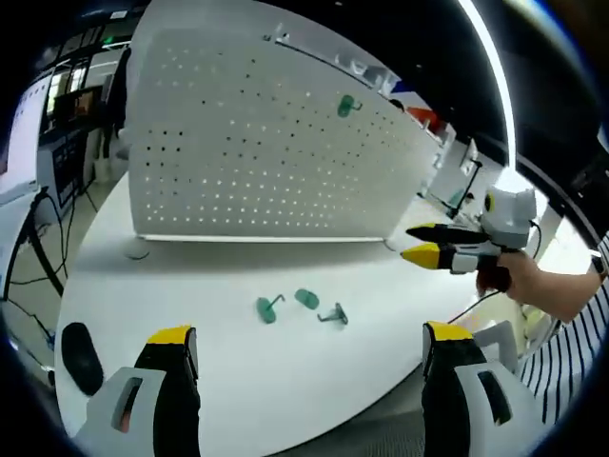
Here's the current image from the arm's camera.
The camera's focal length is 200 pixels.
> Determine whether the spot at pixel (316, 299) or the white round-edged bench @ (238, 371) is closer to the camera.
The white round-edged bench @ (238, 371) is closer to the camera.
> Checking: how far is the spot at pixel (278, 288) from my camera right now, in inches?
About 13.6 in from the camera.
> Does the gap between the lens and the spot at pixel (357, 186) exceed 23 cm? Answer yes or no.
yes
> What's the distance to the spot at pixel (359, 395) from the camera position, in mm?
It's roughly 216 mm from the lens.
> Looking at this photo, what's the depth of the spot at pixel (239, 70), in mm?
209 mm, roughly.
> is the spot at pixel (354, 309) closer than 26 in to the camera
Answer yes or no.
yes
